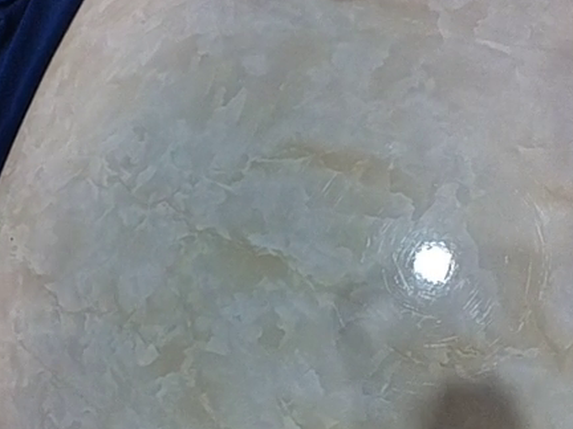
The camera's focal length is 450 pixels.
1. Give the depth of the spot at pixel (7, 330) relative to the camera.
0.237m from the camera.
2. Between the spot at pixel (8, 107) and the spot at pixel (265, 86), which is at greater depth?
The spot at pixel (8, 107).
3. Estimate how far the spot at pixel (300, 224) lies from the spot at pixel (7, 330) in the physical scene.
I'd say 0.196m.
